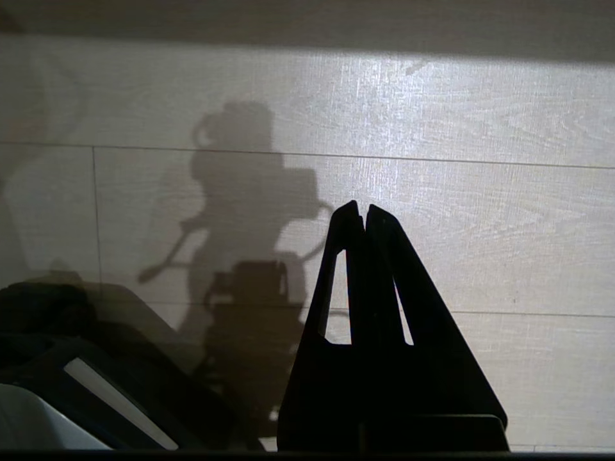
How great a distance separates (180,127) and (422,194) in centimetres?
30.3

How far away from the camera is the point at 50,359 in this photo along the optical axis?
1.085 ft

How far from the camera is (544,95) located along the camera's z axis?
472 millimetres

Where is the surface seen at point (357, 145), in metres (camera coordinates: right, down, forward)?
(0.059, -0.103, 0.494)

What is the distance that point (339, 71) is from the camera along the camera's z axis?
1.575 feet

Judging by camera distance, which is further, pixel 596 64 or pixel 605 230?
pixel 605 230

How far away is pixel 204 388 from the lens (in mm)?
565

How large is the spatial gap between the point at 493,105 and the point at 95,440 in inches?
20.06

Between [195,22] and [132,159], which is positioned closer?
[195,22]

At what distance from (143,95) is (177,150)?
0.237ft

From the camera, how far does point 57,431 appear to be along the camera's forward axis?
299mm

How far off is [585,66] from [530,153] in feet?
0.38

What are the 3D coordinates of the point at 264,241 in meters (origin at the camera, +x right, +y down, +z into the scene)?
(-0.054, 0.013, 0.522)

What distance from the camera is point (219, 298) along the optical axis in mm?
539

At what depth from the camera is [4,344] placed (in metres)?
0.35

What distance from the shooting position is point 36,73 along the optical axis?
0.50 meters

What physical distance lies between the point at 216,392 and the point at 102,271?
0.22 m

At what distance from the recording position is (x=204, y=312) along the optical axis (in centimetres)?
54.3

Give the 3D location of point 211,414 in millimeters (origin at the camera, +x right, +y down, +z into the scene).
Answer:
(-131, 250, 566)

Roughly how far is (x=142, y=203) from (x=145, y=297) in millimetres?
122
